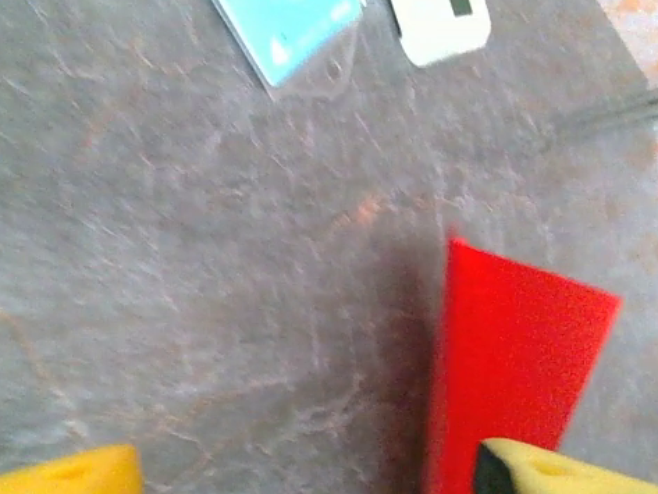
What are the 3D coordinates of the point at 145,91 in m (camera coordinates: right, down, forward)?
(-0.057, -0.048, 0.169)

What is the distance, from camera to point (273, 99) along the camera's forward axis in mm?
210

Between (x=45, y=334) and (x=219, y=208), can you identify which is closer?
(x=45, y=334)

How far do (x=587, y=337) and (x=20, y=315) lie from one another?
0.187m

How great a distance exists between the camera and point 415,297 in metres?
0.262

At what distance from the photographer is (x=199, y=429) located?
0.541ft

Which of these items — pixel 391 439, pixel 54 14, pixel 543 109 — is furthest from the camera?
pixel 543 109

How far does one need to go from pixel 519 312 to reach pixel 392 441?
7.8cm

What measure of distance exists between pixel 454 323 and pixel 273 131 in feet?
0.334

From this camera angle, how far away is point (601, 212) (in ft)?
1.647

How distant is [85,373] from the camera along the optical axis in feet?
0.464

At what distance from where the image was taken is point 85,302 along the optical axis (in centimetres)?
14.5

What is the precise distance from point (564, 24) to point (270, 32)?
38.6cm

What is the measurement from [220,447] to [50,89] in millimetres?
117

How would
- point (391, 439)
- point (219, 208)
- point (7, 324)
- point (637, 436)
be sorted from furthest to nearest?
point (637, 436) > point (391, 439) > point (219, 208) > point (7, 324)

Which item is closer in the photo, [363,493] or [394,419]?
[363,493]

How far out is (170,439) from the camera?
6.18 inches

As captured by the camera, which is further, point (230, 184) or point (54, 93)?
point (230, 184)

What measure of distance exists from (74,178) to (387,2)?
19.8 cm

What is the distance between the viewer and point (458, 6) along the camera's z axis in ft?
0.930

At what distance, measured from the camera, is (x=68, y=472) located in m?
0.077

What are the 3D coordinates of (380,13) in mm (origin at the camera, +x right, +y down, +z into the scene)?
(25, -115, 276)

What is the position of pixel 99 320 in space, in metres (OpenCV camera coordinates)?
(-0.063, 0.020, 0.147)
